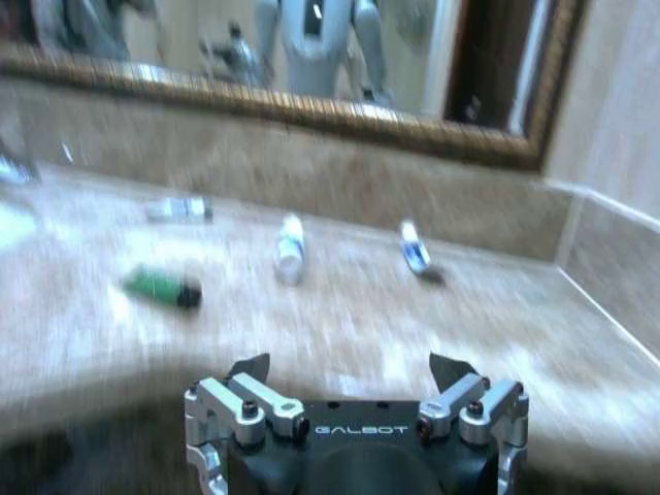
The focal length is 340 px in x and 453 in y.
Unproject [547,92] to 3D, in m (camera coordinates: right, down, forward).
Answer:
(0.380, -0.216, 0.588)

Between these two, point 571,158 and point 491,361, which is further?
point 571,158

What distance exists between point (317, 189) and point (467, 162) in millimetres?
293

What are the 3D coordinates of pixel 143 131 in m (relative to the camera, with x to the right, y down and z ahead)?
(-0.379, -0.186, 0.670)

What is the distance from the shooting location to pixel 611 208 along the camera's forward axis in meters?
0.554

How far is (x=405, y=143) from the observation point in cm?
63.4

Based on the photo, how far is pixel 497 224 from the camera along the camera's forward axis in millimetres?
658

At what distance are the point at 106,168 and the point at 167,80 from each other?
0.207 m

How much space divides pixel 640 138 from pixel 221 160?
0.728 meters

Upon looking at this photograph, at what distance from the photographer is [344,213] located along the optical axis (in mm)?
683

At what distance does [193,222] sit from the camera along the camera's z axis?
600 mm

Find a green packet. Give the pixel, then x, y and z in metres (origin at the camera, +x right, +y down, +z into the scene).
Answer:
[160, 288], at (-0.208, 0.030, 0.403)

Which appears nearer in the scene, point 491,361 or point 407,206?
point 491,361

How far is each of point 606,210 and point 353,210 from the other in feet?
1.436

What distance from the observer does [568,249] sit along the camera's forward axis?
2.115 ft

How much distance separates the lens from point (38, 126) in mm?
682

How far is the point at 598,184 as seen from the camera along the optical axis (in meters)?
0.603
